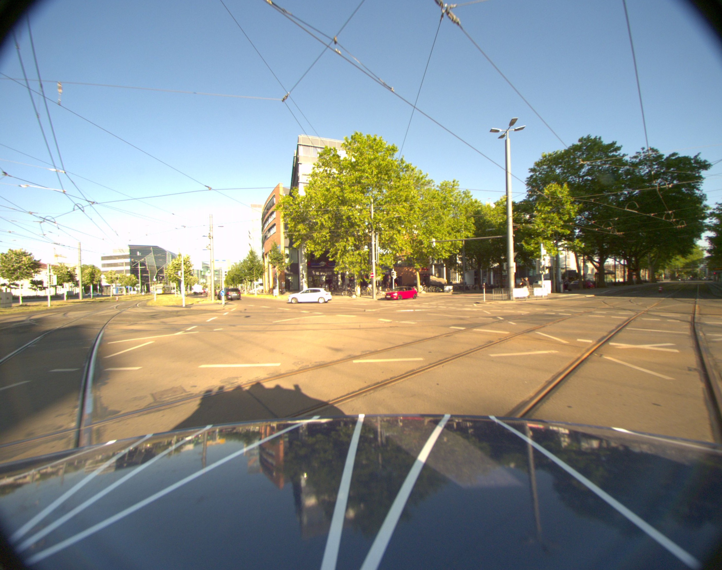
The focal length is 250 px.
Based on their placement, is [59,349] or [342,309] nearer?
[59,349]

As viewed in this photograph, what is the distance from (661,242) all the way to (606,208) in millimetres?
31083

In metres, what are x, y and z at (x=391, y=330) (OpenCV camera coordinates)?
(1.07, 1.56, 9.32)

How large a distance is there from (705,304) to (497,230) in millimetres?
35359

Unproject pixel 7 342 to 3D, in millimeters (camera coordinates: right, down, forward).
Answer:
(-12032, 1852, 8594)

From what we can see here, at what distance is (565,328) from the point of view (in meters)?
8.97

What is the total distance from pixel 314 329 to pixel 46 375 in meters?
6.52

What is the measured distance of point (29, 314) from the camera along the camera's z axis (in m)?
19.7

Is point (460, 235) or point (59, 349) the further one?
point (460, 235)

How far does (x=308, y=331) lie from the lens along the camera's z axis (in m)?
9.28

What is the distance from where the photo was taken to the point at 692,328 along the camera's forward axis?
867 centimetres

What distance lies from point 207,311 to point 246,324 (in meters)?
8.95

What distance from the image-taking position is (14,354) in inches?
275

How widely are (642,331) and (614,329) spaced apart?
80 centimetres

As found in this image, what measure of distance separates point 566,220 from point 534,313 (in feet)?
60.8

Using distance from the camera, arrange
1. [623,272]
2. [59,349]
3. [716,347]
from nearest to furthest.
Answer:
1. [716,347]
2. [59,349]
3. [623,272]

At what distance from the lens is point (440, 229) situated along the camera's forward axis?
34.7m

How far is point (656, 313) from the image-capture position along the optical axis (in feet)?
40.5

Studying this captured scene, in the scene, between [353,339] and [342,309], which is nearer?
[353,339]

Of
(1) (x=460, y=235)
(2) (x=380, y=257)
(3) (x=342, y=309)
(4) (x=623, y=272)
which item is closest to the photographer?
(3) (x=342, y=309)

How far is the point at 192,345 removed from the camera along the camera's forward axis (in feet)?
24.6

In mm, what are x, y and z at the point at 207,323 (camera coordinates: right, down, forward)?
(-7222, 1679, 11795)

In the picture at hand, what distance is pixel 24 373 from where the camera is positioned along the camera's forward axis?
5.33 metres
